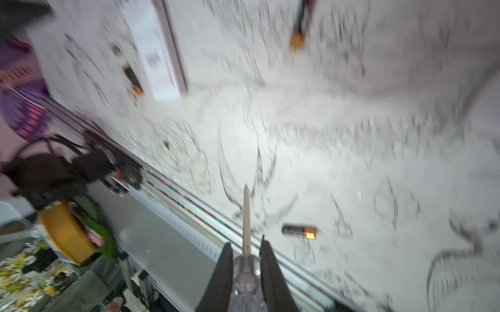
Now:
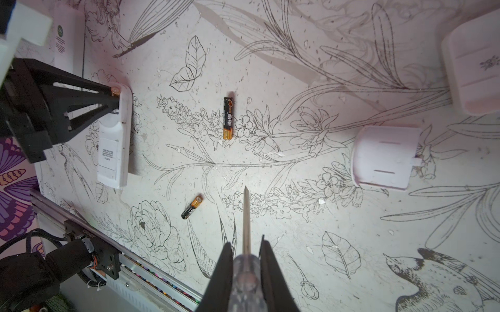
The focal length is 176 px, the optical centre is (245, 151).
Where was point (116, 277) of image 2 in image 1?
[138, 188]
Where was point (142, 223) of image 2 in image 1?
[166, 143]
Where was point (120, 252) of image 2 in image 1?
[142, 167]
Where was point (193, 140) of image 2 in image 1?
[242, 49]
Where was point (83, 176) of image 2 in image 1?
[97, 83]
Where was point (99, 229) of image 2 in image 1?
[119, 143]
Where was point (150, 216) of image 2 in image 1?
[176, 137]
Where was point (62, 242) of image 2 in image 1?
[81, 150]
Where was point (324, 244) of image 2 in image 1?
[380, 190]
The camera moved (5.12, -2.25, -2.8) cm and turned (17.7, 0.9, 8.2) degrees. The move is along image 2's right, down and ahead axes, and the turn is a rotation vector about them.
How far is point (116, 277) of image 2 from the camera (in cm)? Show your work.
Match in image 1: (138, 188)
Lens distortion: small, but non-square pixels can throw off triangulation
Depth by eye ≈ 37.7 cm
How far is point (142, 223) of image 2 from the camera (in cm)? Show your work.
Match in image 1: (166, 143)
Lens distortion: small
Without the rotation = (166, 143) rotated by (-17.7, -0.9, -8.2) degrees = (163, 211)
Shift in x = 163 − 142 = 21 px
Pixels from centre = 163 − 245 = -82 px
Depth = (focal length × move right − pixels from centre × move ahead) ÷ shift = (176 × 5.12 − (-82) × (-2.8)) ÷ 21 = (901.12 − 229.6) ÷ 21 = 671.52 ÷ 21 = 32.0 cm
